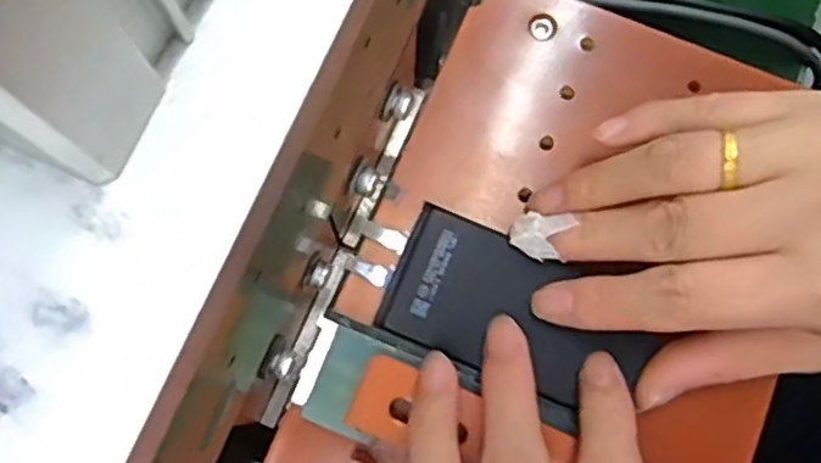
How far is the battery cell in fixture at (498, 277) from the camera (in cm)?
23.3
